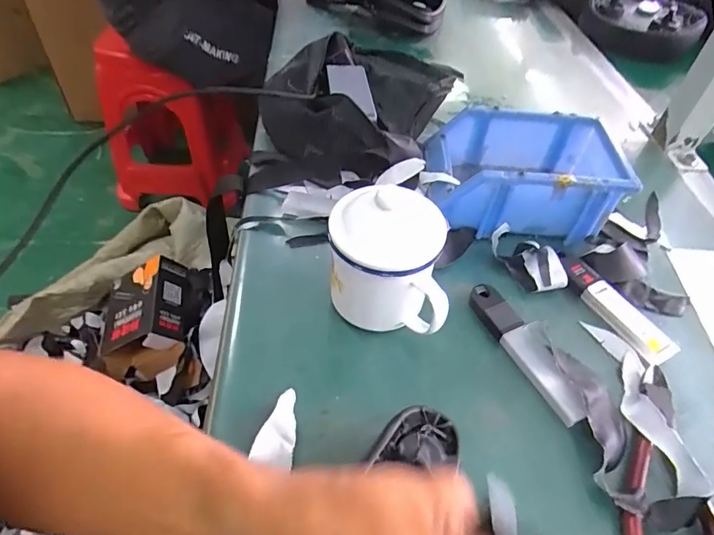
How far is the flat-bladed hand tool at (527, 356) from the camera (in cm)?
37.2
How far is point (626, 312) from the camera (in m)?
0.396
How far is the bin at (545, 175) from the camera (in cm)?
46.7
